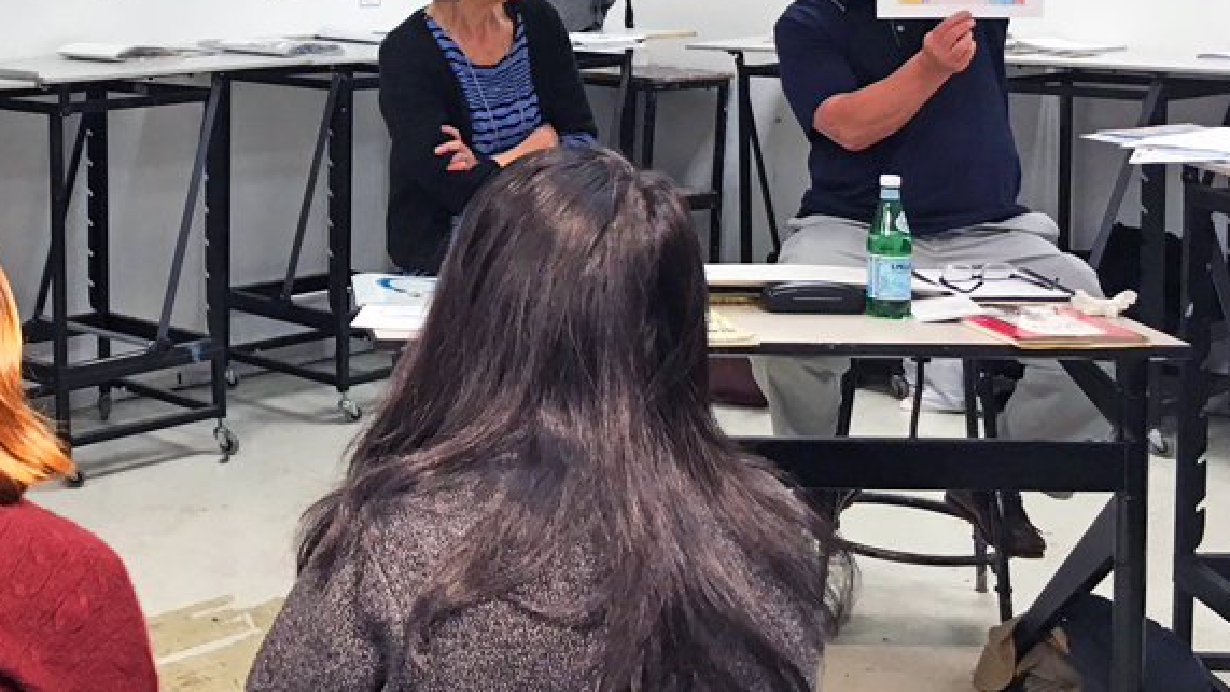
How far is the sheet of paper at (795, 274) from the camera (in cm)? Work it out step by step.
Opposite edges: (705, 275), (866, 275)
True size ≈ 23.7 cm
Size in the image = 866 − 705 = 161 px
Focal length ≈ 1780 px
Depth = focal length × true size / size in the image = 1780 × 23.7 / 161 = 262.0 cm
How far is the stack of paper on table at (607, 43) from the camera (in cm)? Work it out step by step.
Opposite edges: (570, 41), (645, 44)
True size ≈ 20.4 cm
Size in the image = √((645 − 570)² + (44 − 41)²) = 75 px
Depth = focal length × true size / size in the image = 1780 × 20.4 / 75 = 484.2 cm
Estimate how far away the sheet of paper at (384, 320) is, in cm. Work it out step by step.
Opposite edges: (353, 318), (425, 318)
True size ≈ 9.5 cm
Size in the image = 425 − 353 = 72 px
Depth = focal length × true size / size in the image = 1780 × 9.5 / 72 = 234.9 cm
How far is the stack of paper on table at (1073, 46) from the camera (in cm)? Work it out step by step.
Opposite edges: (1007, 42), (1122, 51)
True size ≈ 29.8 cm
Size in the image = √((1122 − 1007)² + (51 − 42)²) = 115 px
Depth = focal length × true size / size in the image = 1780 × 29.8 / 115 = 461.3 cm
